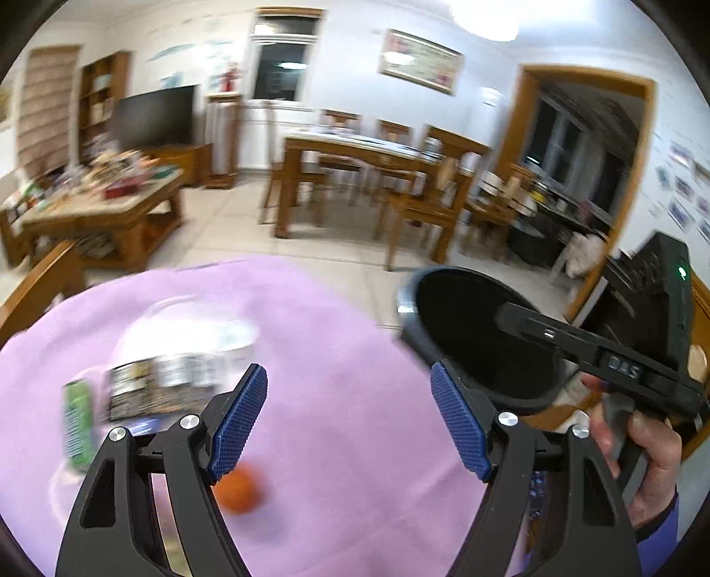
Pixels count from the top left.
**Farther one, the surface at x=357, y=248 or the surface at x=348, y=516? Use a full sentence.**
Seen from the camera, of the surface at x=357, y=248 and the surface at x=348, y=516 the further one is the surface at x=357, y=248.

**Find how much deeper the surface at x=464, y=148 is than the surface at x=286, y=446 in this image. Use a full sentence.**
The surface at x=464, y=148 is farther from the camera than the surface at x=286, y=446 by 1.15 meters.

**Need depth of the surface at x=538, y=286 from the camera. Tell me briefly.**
The surface at x=538, y=286 sits 2.32 meters from the camera.

